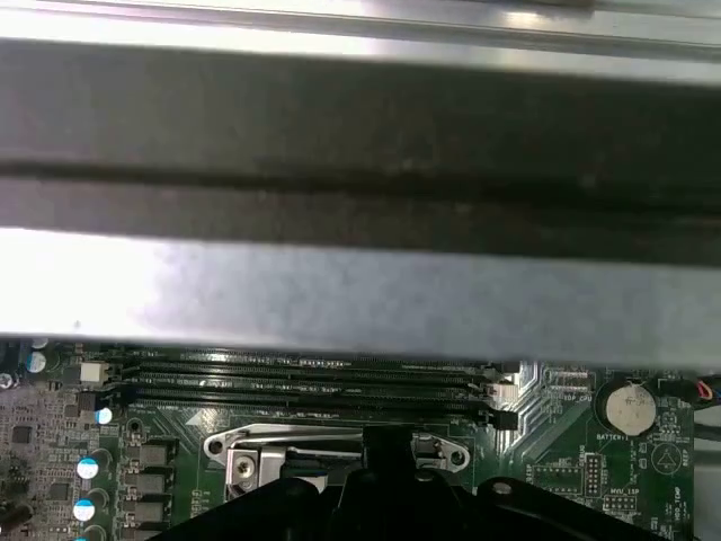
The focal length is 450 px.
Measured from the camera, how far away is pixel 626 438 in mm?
177

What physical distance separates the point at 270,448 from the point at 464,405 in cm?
7.6

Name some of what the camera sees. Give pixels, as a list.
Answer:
- case wall [361,283]

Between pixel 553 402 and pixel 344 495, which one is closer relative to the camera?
pixel 344 495

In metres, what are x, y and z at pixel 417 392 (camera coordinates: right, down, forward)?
(0.023, 0.046, 0.174)

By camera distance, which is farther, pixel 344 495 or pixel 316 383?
pixel 316 383

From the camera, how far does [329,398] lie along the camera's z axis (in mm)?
173

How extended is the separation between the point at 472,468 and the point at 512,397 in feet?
0.105

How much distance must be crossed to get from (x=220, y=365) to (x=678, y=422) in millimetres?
184

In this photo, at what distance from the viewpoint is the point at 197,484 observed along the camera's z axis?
0.170 meters

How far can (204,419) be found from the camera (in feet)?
0.564

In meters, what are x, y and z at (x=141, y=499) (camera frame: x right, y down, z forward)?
(-0.081, 0.084, 0.165)

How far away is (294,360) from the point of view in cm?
17.3

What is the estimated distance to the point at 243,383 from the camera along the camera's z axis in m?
0.172

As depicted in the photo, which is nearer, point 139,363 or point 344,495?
point 344,495

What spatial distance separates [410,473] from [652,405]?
114 mm

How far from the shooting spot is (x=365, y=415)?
6.80 inches

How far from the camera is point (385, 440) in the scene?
0.137 meters
